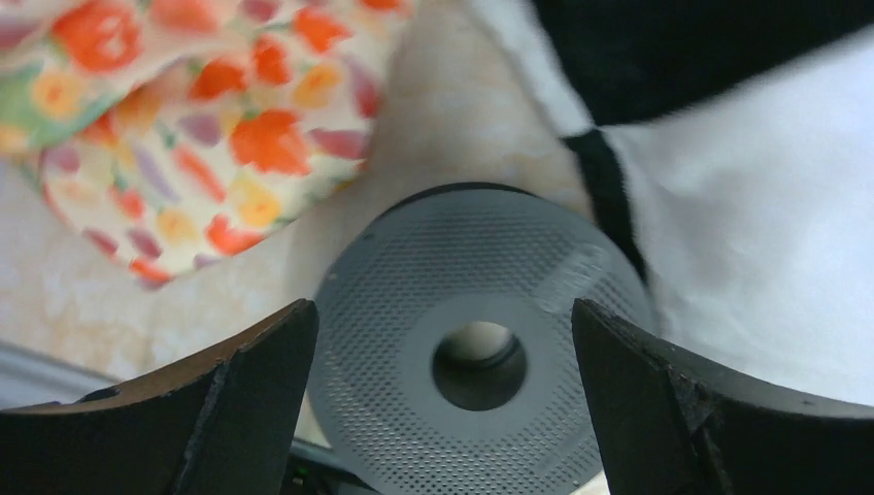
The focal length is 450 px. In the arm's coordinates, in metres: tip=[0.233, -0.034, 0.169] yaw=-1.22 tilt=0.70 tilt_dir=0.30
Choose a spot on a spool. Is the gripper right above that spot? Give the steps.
Spool: at (447, 397)
Where the gripper would land: (436, 255)
Error right in the picture ≈ 0.007 m
Error up in the picture ≈ -0.083 m
Picture right, in the arm's axes = (cos(yaw), sin(yaw)) = (cos(-1.22), sin(-1.22)) = (0.344, -0.939)
Picture up, in the arm's axes = (-sin(yaw), cos(yaw)) = (0.939, 0.344)
Move = error right × picture right + error up × picture up = 0.007 × (0.344, -0.939) + (-0.083) × (0.939, 0.344) = (-0.076, -0.035) m
New position = tip + move = (0.233, -0.034) + (-0.076, -0.035) = (0.157, -0.069) m
Distance to move = √((-0.076)² + (-0.035)²) = 0.084 m
Lined up (within 0.02 m)? 0.084 ≥ 0.02, so no
